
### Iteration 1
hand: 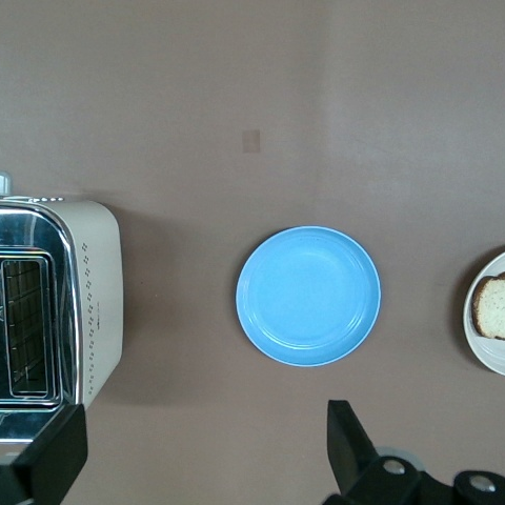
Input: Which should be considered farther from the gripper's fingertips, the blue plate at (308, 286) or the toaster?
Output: blue plate

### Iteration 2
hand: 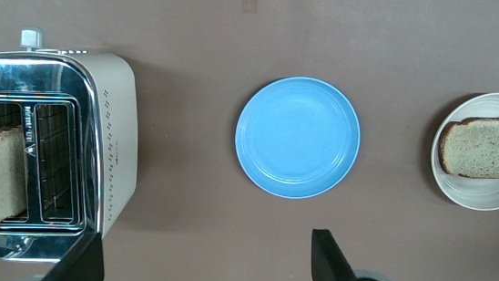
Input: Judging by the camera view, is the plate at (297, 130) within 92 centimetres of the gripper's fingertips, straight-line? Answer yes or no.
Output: Yes
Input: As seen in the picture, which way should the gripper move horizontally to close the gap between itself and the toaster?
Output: left
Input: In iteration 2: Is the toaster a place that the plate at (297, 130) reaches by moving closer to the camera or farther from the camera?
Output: closer
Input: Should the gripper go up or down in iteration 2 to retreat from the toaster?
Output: down
